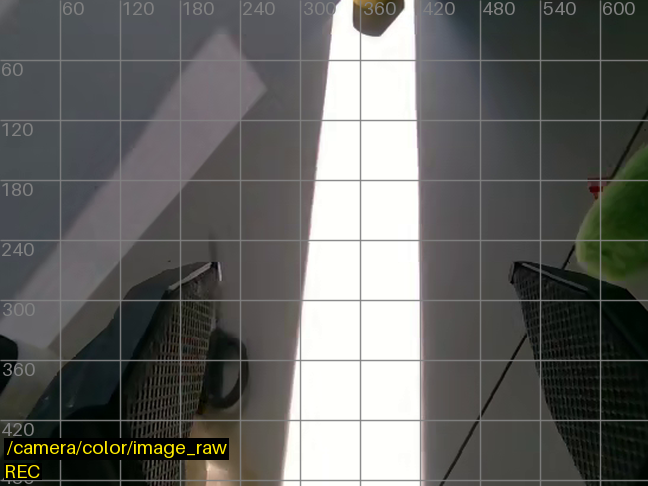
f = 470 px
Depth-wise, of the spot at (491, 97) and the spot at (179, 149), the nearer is the spot at (491, 97).
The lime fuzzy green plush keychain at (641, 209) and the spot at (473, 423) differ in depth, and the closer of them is the lime fuzzy green plush keychain at (641, 209).
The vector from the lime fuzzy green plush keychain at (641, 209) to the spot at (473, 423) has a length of 15 centimeters.
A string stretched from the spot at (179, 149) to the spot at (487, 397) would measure 49 centimeters.
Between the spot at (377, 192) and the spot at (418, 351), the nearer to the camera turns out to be the spot at (418, 351).
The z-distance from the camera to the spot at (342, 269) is 33 centimeters.
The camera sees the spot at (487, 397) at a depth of 23 centimeters.
